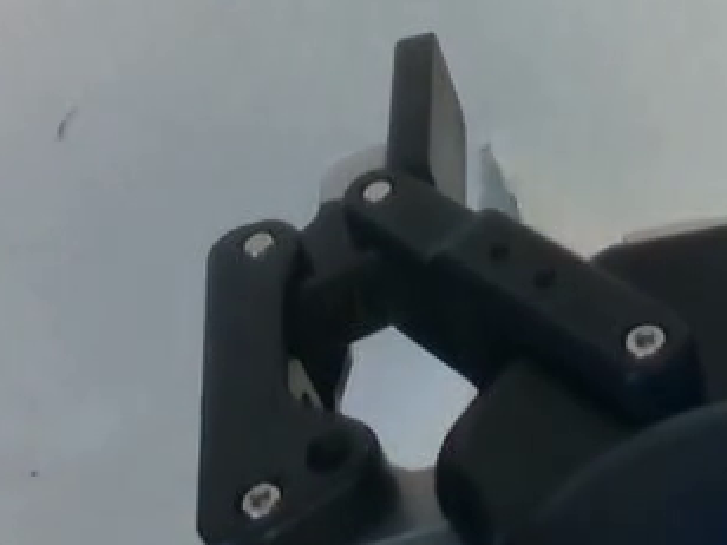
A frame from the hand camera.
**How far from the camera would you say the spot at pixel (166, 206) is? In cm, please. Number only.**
56.8

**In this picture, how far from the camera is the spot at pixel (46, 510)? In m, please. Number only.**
0.708

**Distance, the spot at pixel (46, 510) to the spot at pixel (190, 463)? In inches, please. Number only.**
3.1

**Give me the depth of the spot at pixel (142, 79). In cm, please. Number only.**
52.5

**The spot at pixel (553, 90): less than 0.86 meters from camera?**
Yes

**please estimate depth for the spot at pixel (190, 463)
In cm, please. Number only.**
68.2

